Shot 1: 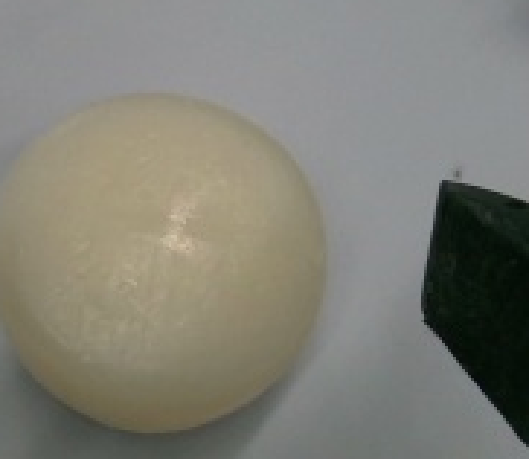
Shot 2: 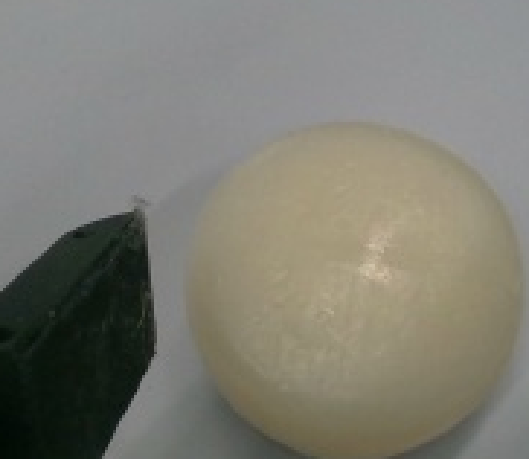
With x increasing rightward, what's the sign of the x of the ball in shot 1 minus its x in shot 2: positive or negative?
negative
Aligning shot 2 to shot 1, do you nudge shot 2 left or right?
left
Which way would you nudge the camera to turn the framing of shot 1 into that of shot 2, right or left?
left
